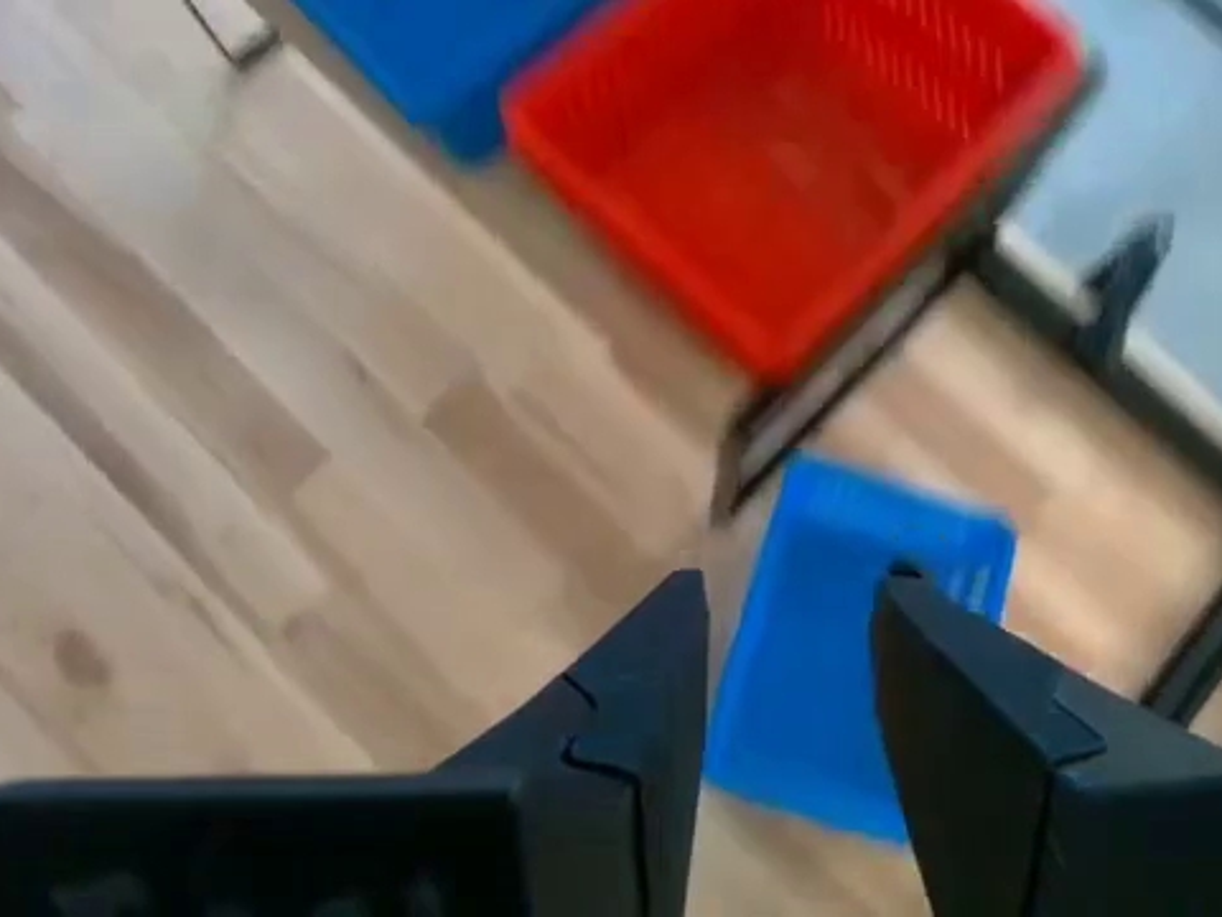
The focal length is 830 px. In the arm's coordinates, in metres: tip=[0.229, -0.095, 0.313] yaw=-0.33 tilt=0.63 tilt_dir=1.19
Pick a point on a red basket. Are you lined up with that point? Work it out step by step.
Red basket: pixel (770, 136)
Spot straight below the gripper: (714, 664)
Gap right in the image ≈ 0.015 m
Gap up in the image ≈ 0.192 m
Image right, in the arm's axes = (cos(yaw), sin(yaw)) = (cos(-0.33), sin(-0.33)) = (0.946, -0.324)
Image up, in the arm's axes = (-sin(yaw), cos(yaw)) = (0.324, 0.946)
Move = gap right × image right + gap up × image up = 0.015 × (0.946, -0.324) + 0.192 × (0.324, 0.946) = (0.076, 0.177) m
Target = tip + move = (0.229, -0.095) + (0.076, 0.177) = (0.305, 0.082) m
Distance to move = √(0.076² + 0.177²) = 0.193 m
Lined up (within 0.02 m)? 0.193 ≥ 0.02, so no
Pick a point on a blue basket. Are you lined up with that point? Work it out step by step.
Blue basket: pixel (793, 742)
Spot straight below the gripper: (714, 664)
Gap right in the image ≈ 0.040 m
Gap up in the image ≈ -0.038 m
Image right, in the arm's axes = (cos(yaw), sin(yaw)) = (cos(-0.33), sin(-0.33)) = (0.946, -0.324)
Image up, in the arm's axes = (-sin(yaw), cos(yaw)) = (0.324, 0.946)
Move = gap right × image right + gap up × image up = 0.040 × (0.946, -0.324) + (-0.038) × (0.324, 0.946) = (0.026, -0.049) m
Target = tip + move = (0.229, -0.095) + (0.026, -0.049) = (0.255, -0.144) m
Distance to move = √(0.026² + (-0.049)²) = 0.055 m
Lined up (within 0.02 m)? 0.055 ≥ 0.02, so no
